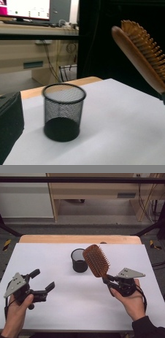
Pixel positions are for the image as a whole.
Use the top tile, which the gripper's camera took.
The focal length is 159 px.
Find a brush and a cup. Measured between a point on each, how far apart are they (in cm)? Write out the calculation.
Brush: at (143, 55), depth: about 25.7 cm
Cup: at (64, 111), depth: about 29.6 cm
Gap in the image plane: about 16.4 cm
Depth gap = 29.6 - 25.7 = 3.9 cm
Distance = sqrt(gap in the image plane^2 + depth gap^2) = sqrt(16.4^2 + 3.9^2) = 16.9 cm
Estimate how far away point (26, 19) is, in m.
1.69
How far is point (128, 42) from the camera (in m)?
0.25
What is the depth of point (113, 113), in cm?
45.4
